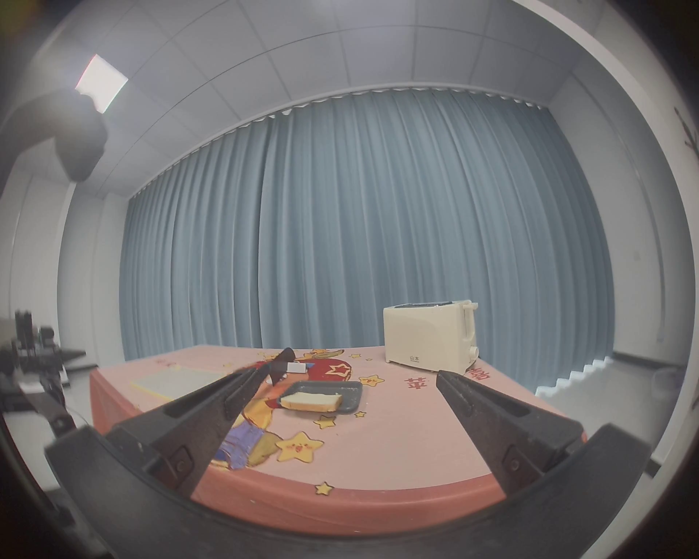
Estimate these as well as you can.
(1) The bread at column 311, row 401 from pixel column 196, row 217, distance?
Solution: 2.07 m
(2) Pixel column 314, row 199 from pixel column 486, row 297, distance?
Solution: 1.39 m
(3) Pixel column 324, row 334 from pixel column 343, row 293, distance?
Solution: 0.30 m
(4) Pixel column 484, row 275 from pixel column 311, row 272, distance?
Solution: 1.18 m
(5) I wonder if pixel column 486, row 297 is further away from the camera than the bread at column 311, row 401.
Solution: yes
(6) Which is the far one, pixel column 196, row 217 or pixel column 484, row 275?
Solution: pixel column 196, row 217
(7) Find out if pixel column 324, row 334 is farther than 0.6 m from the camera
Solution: yes
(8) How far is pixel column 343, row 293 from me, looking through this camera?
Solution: 1.21 m
